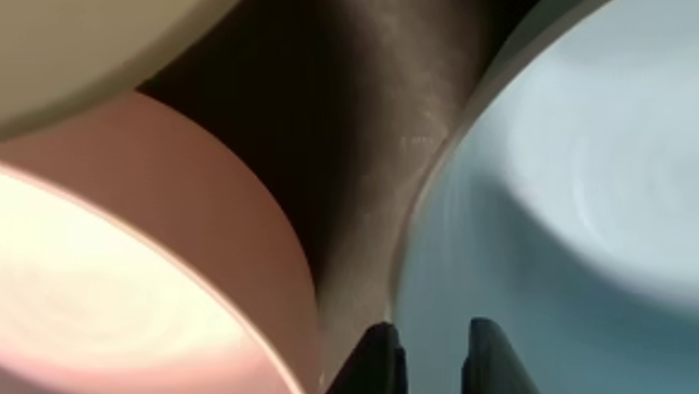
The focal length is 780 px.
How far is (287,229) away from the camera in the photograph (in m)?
0.15

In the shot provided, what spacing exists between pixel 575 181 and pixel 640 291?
2.7 centimetres

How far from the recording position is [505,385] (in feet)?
0.26

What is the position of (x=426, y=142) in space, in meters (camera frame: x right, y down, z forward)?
(0.015, -0.010, 0.146)

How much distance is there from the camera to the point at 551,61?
125 millimetres

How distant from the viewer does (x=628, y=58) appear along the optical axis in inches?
4.81

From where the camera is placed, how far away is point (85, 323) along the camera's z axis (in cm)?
17.9

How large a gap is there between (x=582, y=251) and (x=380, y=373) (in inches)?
2.87

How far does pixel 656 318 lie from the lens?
146mm

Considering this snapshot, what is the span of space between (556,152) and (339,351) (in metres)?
0.07

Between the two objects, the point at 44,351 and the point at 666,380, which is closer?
the point at 666,380

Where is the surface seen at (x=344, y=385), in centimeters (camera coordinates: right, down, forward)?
(0.0, 1.9, 8.2)

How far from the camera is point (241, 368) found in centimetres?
17.8

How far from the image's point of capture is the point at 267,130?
15.0 cm

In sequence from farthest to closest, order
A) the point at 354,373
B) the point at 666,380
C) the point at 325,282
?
1. the point at 325,282
2. the point at 666,380
3. the point at 354,373

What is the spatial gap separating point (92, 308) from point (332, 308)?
0.169ft

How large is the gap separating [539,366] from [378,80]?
0.06 m

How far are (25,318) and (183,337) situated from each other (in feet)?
0.11

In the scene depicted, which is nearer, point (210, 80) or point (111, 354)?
point (210, 80)

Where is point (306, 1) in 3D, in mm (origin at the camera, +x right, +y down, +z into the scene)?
(-7, -34, 134)

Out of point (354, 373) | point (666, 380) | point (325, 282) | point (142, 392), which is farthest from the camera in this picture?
point (142, 392)

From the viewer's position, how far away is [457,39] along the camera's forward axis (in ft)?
0.44

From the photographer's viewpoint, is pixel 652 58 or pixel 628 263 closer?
pixel 652 58
